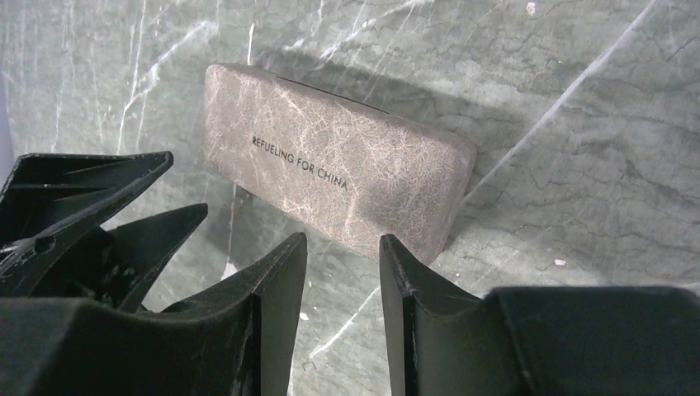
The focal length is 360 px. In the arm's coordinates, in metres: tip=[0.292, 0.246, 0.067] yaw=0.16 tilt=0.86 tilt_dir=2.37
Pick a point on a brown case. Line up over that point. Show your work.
Brown case: at (361, 171)
Where the gripper would land: (371, 228)
Error right in the image ≈ -0.005 m
Error up in the image ≈ 0.026 m
Image right, in the arm's axes = (cos(yaw), sin(yaw)) = (cos(0.16), sin(0.16)) = (0.987, 0.159)
Image up, in the arm's axes = (-sin(yaw), cos(yaw)) = (-0.159, 0.987)
Move = error right · image right + error up · image up = -0.005 · (0.987, 0.159) + 0.026 · (-0.159, 0.987) = (-0.009, 0.025) m
Goal = tip + move = (0.292, 0.246) + (-0.009, 0.025) = (0.283, 0.271) m
Length of the move = √((-0.009)² + 0.025²) = 0.027 m
Lined up before the move (within 0.02 m)? 0.027 ≥ 0.02, so no
